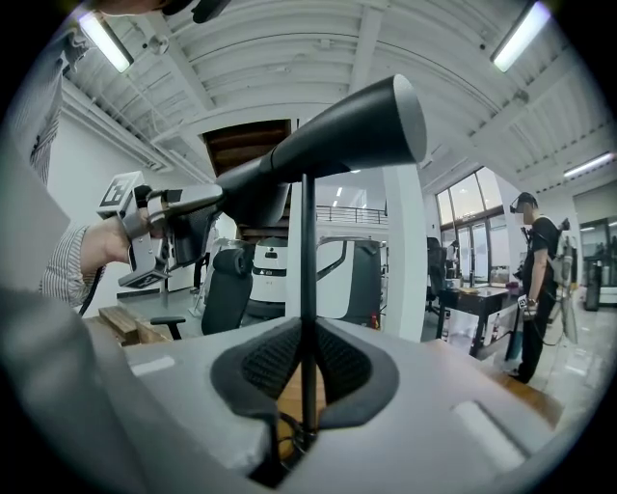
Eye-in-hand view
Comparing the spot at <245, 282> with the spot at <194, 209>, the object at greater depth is the spot at <245, 282>.
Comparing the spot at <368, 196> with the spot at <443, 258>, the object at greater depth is the spot at <368, 196>.
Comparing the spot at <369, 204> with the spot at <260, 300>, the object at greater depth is the spot at <369, 204>.
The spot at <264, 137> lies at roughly 1.6 meters from the camera.
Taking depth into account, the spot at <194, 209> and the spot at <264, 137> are 2.1 meters apart.
